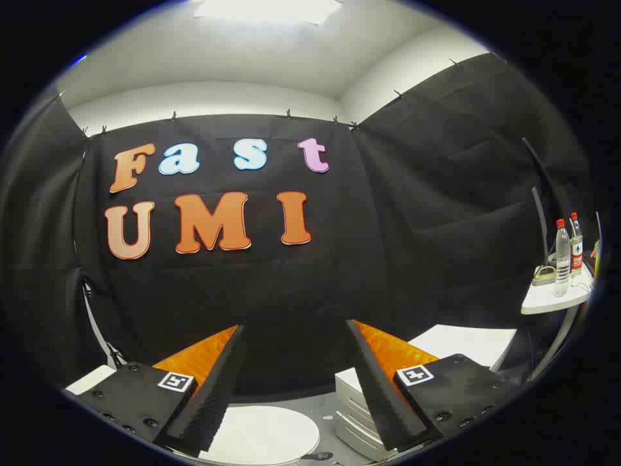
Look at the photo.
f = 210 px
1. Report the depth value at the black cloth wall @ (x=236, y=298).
~39.7 inches
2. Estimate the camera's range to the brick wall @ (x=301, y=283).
not visible
